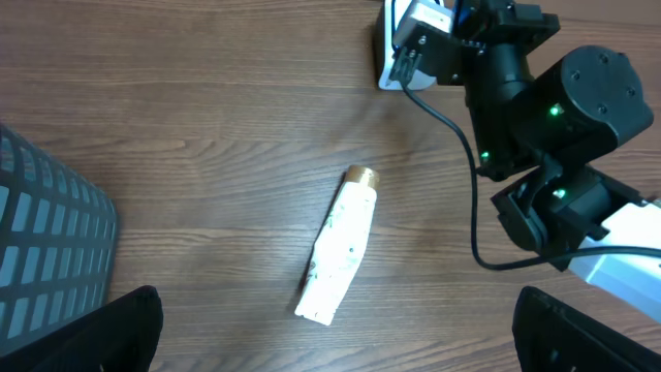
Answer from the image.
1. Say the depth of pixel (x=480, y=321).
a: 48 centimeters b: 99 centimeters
a
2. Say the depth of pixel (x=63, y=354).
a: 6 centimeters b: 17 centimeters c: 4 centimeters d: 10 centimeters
a
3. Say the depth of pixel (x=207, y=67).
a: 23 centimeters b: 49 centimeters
b
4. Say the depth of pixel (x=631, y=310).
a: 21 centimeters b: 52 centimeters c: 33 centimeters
b
